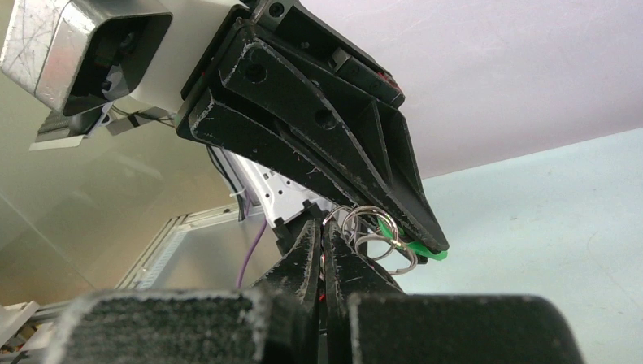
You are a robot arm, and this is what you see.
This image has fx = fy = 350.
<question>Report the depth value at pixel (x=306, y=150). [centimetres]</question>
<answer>15.3</answer>
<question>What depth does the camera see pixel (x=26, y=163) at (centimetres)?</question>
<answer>123.3</answer>
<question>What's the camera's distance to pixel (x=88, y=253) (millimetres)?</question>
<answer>1450</answer>
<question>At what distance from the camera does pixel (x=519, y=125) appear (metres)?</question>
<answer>0.704</answer>
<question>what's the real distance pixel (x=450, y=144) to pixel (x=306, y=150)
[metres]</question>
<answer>0.663</answer>
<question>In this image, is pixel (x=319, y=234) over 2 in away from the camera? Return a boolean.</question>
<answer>true</answer>
